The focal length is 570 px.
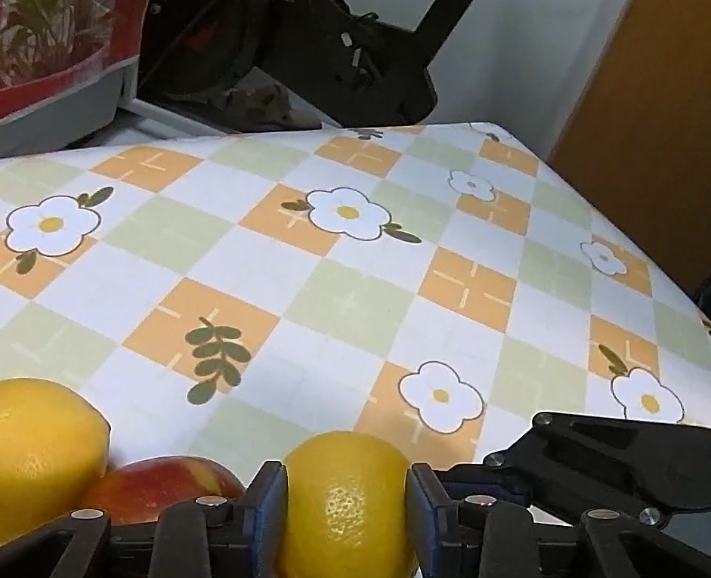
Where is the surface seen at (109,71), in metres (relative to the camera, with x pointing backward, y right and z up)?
(-1.058, -0.514, 0.471)

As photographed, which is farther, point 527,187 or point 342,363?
point 527,187

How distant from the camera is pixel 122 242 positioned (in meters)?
0.289

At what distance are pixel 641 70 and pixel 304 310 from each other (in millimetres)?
632

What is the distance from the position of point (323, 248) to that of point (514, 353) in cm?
12.4

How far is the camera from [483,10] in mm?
1186

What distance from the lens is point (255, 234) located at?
1.051 ft

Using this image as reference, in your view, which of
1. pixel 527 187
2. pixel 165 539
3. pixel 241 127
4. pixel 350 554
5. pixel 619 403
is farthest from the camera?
pixel 241 127

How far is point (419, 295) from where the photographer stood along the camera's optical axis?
1.039ft

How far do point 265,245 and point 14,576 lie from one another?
0.839 feet

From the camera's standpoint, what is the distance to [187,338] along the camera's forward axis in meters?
0.254

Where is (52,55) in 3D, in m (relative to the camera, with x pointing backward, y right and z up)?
(-0.876, -0.552, 0.445)

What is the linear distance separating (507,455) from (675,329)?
0.818 ft

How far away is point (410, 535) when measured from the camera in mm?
139

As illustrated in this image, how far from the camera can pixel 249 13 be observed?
1090mm

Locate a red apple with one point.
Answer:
(159, 490)

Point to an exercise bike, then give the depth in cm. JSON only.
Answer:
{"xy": [352, 22], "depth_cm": 93.7}

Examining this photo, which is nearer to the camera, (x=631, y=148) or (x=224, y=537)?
(x=224, y=537)

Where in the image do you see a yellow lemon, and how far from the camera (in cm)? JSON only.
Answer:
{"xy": [347, 513], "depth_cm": 15.0}

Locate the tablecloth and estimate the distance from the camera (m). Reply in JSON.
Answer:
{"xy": [279, 256], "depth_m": 0.312}

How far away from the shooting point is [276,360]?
25.8cm
